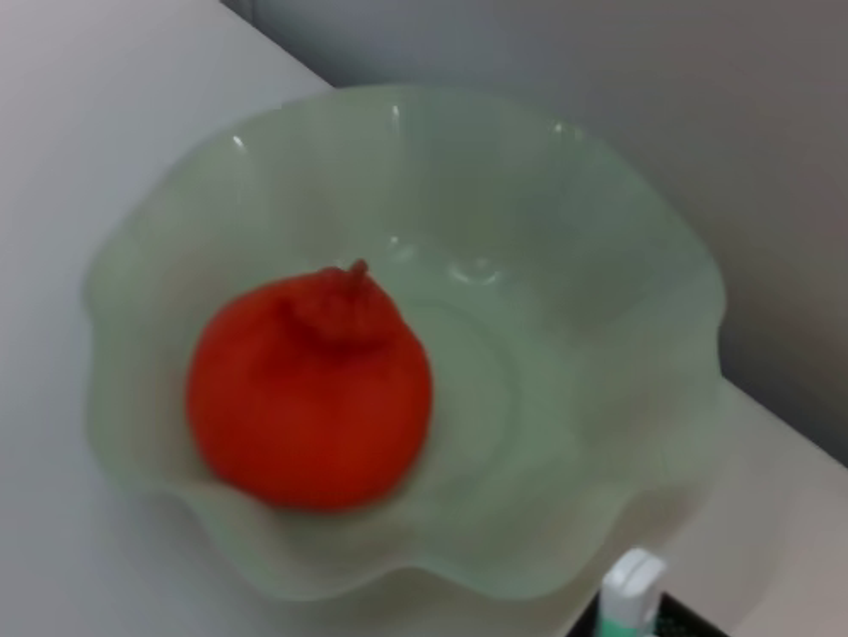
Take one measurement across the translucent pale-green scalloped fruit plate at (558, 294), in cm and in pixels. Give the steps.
Real size ≈ 20.8 cm
Edge pixels: (95, 345), (716, 340)
Size in pixels = √((716 - 95)² + (345 - 340)²) = 621 px
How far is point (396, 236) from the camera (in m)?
0.42
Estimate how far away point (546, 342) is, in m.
0.41
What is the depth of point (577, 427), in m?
0.38
